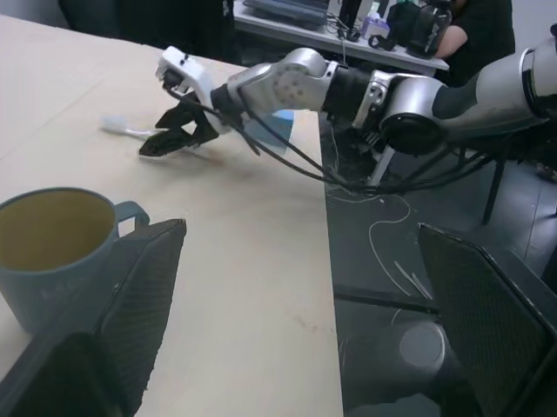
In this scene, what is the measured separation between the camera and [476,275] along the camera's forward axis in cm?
7.5

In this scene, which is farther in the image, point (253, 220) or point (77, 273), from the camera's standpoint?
point (253, 220)

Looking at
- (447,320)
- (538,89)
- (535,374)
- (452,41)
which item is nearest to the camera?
(535,374)

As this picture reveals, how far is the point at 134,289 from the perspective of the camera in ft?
0.217

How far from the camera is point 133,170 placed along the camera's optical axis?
412 mm

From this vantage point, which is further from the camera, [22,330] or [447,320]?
[22,330]

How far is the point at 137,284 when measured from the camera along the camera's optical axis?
2.66 inches

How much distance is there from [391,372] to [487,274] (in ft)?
1.310

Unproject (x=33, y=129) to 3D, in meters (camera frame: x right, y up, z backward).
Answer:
(-0.317, 0.103, -0.437)

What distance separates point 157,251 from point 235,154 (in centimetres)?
40.5

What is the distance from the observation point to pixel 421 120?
354mm

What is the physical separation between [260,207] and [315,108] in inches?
5.24

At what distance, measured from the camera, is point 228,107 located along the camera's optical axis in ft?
1.374

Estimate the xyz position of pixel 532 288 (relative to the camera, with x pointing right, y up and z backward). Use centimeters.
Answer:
(4.8, -1.5, -6.5)

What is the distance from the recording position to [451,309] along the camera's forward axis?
0.083 m

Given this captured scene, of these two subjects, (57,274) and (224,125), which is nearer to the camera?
(57,274)

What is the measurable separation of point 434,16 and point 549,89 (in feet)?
3.768

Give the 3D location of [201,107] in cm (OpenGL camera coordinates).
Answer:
(-9.4, 12.6, -41.8)

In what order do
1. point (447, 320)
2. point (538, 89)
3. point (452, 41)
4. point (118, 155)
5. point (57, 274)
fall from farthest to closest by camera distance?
point (452, 41), point (118, 155), point (538, 89), point (57, 274), point (447, 320)

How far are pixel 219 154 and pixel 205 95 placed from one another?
8.1cm

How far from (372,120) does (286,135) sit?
0.557 feet

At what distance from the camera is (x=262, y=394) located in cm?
24.8

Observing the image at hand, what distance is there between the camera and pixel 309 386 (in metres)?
0.259
